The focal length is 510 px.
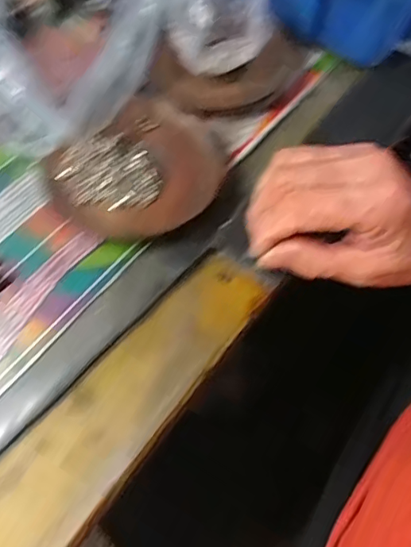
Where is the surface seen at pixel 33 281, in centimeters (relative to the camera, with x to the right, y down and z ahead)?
(-10.5, 0.5, 30.7)

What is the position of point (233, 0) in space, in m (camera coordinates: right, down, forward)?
(0.020, -0.207, 0.387)

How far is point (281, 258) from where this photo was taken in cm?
27.7

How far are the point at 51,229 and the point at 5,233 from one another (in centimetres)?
2.8

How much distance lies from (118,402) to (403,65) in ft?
1.054

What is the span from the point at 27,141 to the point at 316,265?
0.672 ft

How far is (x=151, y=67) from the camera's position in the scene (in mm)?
360

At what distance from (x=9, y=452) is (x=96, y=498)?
0.051 meters

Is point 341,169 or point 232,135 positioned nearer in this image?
point 341,169

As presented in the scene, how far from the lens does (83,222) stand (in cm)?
31.7

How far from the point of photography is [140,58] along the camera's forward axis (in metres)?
0.359

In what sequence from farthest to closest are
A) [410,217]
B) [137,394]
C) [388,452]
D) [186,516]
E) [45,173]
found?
[186,516], [388,452], [45,173], [137,394], [410,217]

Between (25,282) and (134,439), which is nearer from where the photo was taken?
(134,439)

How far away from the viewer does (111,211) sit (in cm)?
32.2

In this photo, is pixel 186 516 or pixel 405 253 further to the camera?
pixel 186 516

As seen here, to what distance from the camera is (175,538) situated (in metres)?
0.416

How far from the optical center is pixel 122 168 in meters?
0.338

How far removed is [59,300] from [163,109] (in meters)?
0.152

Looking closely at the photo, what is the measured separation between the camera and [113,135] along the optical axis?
1.138ft

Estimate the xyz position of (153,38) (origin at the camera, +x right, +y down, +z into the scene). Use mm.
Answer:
(-38, -167, 359)

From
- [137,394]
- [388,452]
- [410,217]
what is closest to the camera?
[410,217]

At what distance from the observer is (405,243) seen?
0.857 feet
